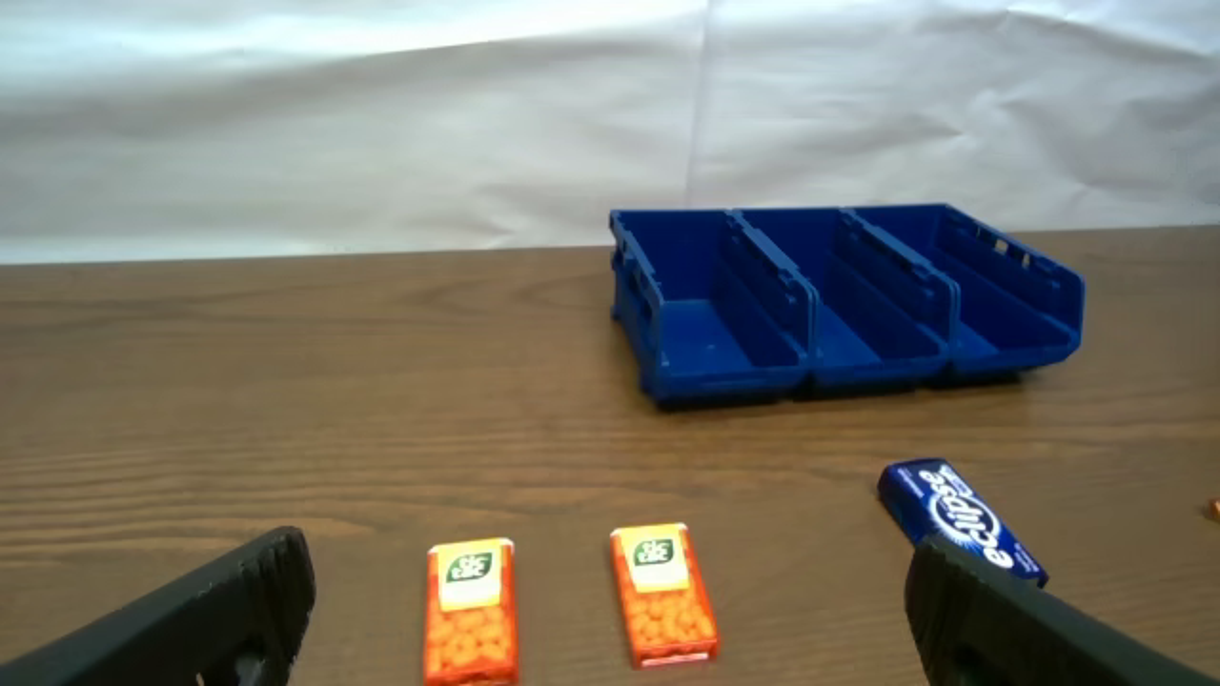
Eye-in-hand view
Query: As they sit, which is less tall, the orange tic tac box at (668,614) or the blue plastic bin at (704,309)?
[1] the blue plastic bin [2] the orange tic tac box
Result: 2
